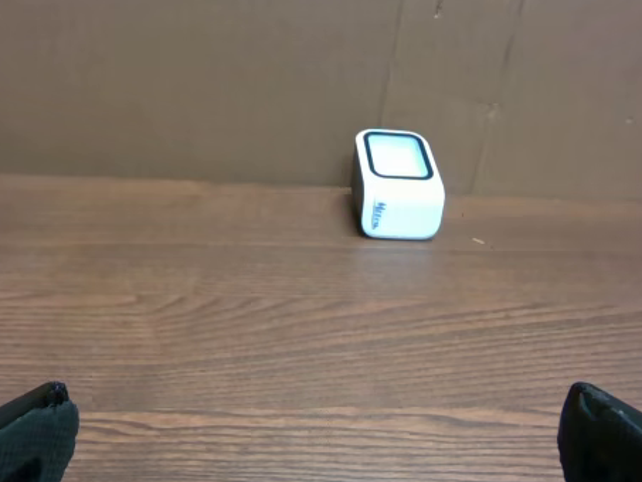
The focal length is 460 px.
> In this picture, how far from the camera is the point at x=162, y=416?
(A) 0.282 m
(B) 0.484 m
(A)
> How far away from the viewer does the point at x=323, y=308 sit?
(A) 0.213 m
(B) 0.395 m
(B)
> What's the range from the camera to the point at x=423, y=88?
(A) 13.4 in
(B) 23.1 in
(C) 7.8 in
(B)
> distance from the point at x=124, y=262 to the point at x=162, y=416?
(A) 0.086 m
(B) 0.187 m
(B)
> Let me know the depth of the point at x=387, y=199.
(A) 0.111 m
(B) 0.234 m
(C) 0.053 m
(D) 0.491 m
(D)
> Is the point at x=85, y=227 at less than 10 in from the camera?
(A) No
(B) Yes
(A)
